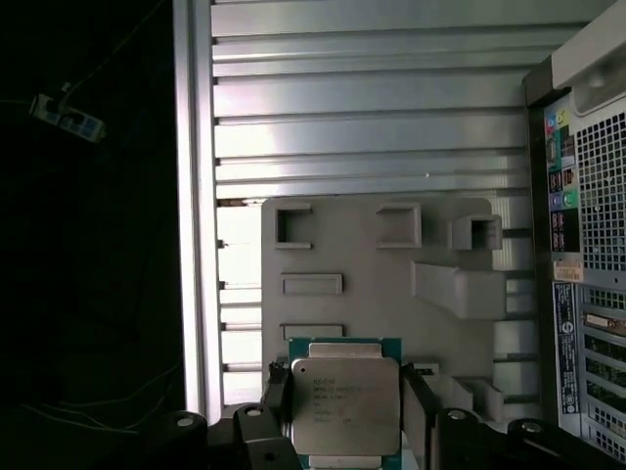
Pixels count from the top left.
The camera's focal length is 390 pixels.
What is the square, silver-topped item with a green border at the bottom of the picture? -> A computer processor.
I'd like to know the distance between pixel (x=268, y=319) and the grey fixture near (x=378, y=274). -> Looks like 4.4 in.
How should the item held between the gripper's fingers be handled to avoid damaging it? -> Gently, by its edges only.
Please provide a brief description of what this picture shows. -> A gripper holds a computer processor above a grey board with raised holders on a slotted metal surface, with the rear of a computer case at the right.
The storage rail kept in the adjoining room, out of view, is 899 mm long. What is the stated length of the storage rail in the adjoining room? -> 899 mm.
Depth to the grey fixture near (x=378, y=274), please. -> 14.4 in from the camera.
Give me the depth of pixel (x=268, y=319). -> I'd estimate 14.4 in.
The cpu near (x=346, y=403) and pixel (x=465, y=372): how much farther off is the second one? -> 8.4 in behind.
